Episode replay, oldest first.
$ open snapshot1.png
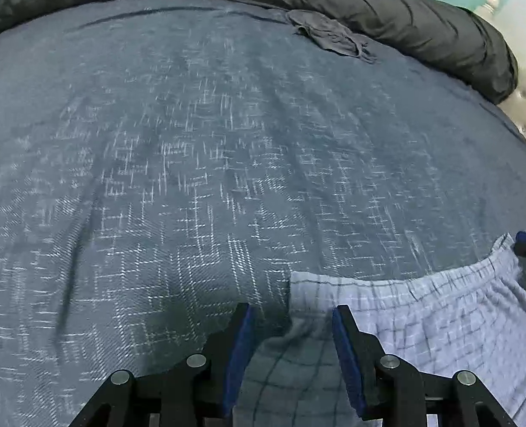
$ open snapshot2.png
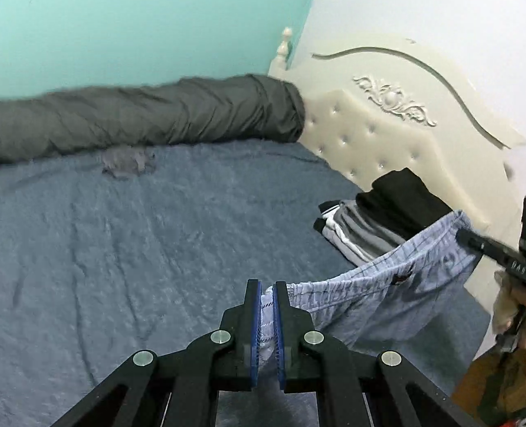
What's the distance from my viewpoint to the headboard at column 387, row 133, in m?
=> 0.791
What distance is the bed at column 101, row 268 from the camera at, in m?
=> 0.440
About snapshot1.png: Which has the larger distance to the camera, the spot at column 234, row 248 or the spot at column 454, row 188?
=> spot at column 454, row 188
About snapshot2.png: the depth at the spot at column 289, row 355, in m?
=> 0.071
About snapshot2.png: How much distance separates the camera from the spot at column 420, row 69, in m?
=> 0.627
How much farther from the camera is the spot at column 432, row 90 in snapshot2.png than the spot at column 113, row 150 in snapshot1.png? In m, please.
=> 0.463
